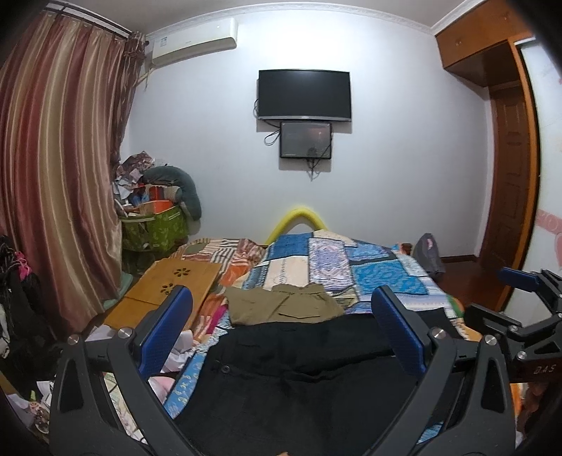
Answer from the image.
Relative to the camera, the TV at column 304, row 94 sits at a depth of 144 cm.
The folded khaki garment at column 281, row 306 lies at a distance from the spot at pixel column 410, row 229 of about 169 cm.
The distance separating the TV at column 304, row 94 and the spot at pixel column 177, row 134 is roughly 114 cm.
From the camera's viewpoint, the farther of the folded khaki garment at column 281, row 306 and the spot at pixel column 177, row 134 is the spot at pixel column 177, row 134.
The z-distance from the camera to the spot at pixel column 398, row 142 is 155 cm.
Between the spot at pixel column 100, row 199 and the spot at pixel column 293, row 327, the one closer to the camera is the spot at pixel column 293, row 327.
